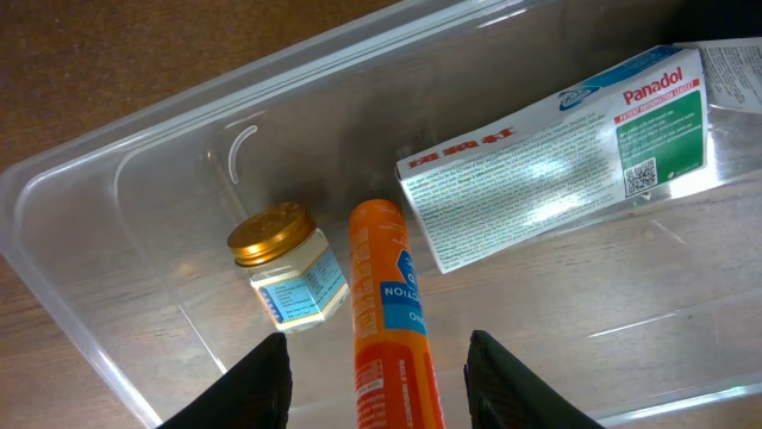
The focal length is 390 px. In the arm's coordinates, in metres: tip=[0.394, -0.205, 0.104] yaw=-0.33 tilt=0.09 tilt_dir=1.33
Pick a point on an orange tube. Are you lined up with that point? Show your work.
Orange tube: at (374, 227)
Going straight down, the gripper lands at: (381, 233)
Error right in the image ≈ -0.003 m
Error up in the image ≈ 0.001 m
Image right, in the arm's axes = (cos(yaw), sin(yaw)) = (cos(-0.33), sin(-0.33)) = (0.946, -0.324)
Image up, in the arm's axes = (-sin(yaw), cos(yaw)) = (0.324, 0.946)
Move = error right · image right + error up · image up = -0.003 · (0.946, -0.324) + 0.001 · (0.324, 0.946) = (-0.003, 0.002) m
Goal = tip + move = (0.394, -0.205) + (-0.003, 0.002) = (0.391, -0.203) m
Distance to move = √((-0.003)² + 0.002²) = 0.004 m
Lined up (within 0.02 m)? 0.004 < 0.02, so yes
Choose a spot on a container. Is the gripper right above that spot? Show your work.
Container: at (620, 302)
Going straight down, the gripper lands at: (381, 233)
Error right in the image ≈ 0.139 m
Error up in the image ≈ -0.059 m
Image right, in the arm's axes = (cos(yaw), sin(yaw)) = (cos(-0.33), sin(-0.33)) = (0.946, -0.324)
Image up, in the arm's axes = (-sin(yaw), cos(yaw)) = (0.324, 0.946)
Move = error right · image right + error up · image up = 0.139 · (0.946, -0.324) + (-0.059) · (0.324, 0.946) = (0.112, -0.101) m
Goal = tip + move = (0.394, -0.205) + (0.112, -0.101) = (0.506, -0.306) m
Distance to move = √(0.112² + (-0.101)²) = 0.151 m
Lined up (within 0.02 m)? 0.151 ≥ 0.02, so no
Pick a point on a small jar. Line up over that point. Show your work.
Small jar: at (276, 243)
Going straight down, the gripper lands at: (381, 233)
Error right in the image ≈ -0.043 m
Error up in the image ≈ -0.003 m
Image right, in the arm's axes = (cos(yaw), sin(yaw)) = (cos(-0.33), sin(-0.33)) = (0.946, -0.324)
Image up, in the arm's axes = (-sin(yaw), cos(yaw)) = (0.324, 0.946)
Move = error right · image right + error up · image up = -0.043 · (0.946, -0.324) + (-0.003) · (0.324, 0.946) = (-0.042, 0.011) m
Goal = tip + move = (0.394, -0.205) + (-0.042, 0.011) = (0.352, -0.194) m
Distance to move = √((-0.042)² + 0.011²) = 0.043 m
Lined up to begin with (within 0.02 m)? 0.043 ≥ 0.02, so no
